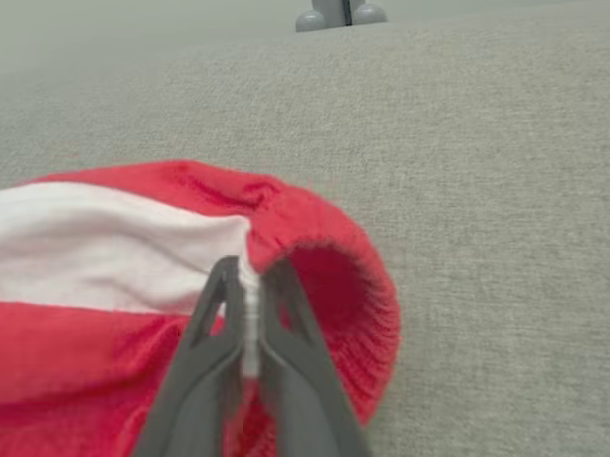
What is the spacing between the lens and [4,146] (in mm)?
277

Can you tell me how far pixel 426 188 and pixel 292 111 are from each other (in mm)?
87

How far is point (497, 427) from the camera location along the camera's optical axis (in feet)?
0.431

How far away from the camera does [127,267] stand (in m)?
0.120

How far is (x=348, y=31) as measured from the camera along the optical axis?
1.056ft

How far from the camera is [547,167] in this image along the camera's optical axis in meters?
0.191

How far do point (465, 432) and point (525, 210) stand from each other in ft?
0.265

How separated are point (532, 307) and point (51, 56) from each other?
80.1 centimetres

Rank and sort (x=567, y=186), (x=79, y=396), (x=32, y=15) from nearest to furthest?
(x=79, y=396) → (x=567, y=186) → (x=32, y=15)

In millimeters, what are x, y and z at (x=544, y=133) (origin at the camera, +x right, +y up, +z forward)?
(91, 37, 205)

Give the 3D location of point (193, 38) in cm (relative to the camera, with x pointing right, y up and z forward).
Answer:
(-15.6, 26.5, 68.3)

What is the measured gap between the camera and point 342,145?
8.60 inches

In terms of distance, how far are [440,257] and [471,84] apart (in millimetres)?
109

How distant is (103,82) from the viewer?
324mm

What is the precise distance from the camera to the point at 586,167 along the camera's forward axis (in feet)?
0.618

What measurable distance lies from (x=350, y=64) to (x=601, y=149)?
5.26 inches

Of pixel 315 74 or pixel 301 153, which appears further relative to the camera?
pixel 315 74

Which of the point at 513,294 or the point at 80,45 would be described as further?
the point at 80,45

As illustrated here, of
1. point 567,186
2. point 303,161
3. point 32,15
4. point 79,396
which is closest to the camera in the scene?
point 79,396

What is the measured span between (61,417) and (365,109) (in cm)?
18.1

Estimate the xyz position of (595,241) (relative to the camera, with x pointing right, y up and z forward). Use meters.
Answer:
(0.088, -0.004, 0.165)

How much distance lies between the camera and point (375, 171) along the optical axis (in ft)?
0.670

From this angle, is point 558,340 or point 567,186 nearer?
point 558,340
